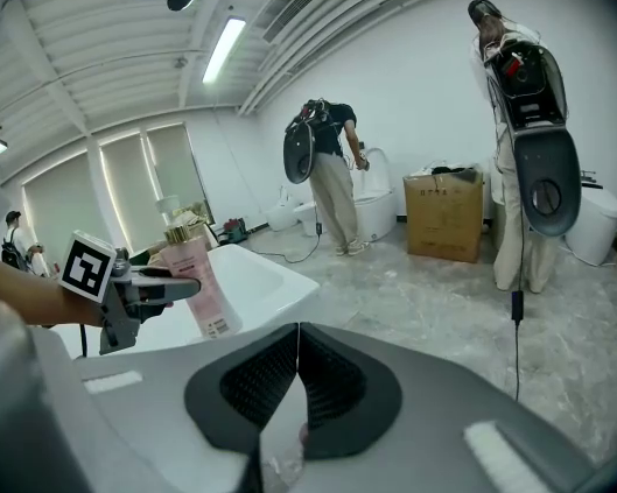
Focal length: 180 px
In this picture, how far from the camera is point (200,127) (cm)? 248.8 cm
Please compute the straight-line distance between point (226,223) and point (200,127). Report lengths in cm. 186.6 cm
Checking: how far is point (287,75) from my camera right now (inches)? 78.9 in
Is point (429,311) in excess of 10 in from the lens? yes
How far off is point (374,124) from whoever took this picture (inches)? 67.8 in
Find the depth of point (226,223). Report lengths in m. 2.919 m
